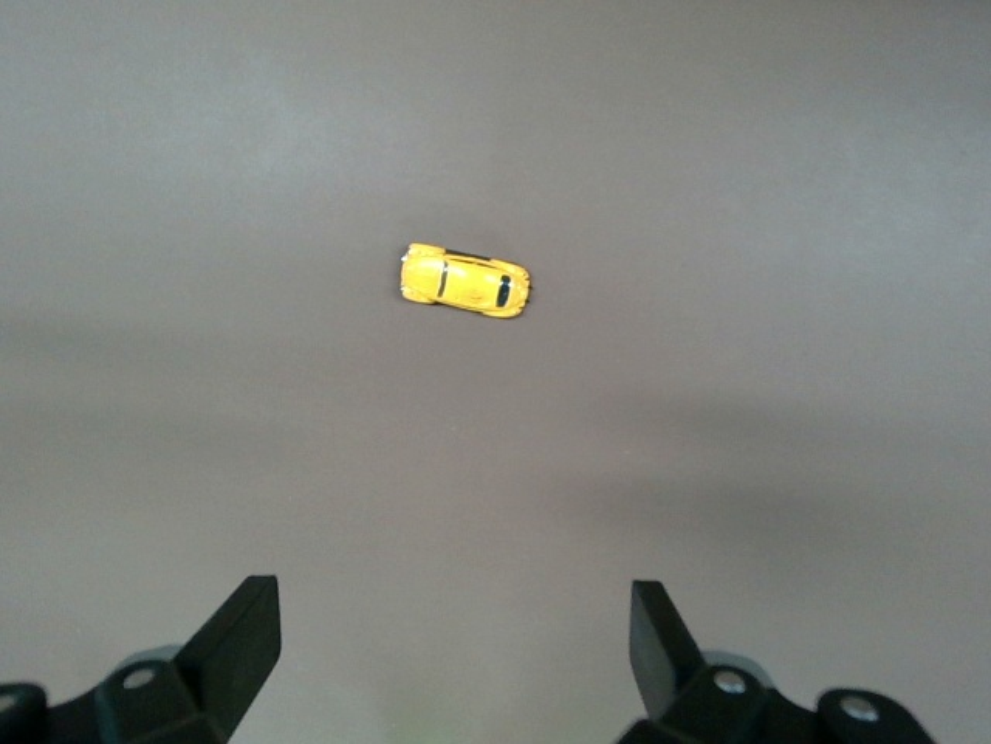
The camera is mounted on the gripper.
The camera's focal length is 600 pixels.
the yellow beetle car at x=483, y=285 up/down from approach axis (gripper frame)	9.3 centimetres up
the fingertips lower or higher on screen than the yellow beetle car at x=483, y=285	lower
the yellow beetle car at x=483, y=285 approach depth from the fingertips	33.0 centimetres
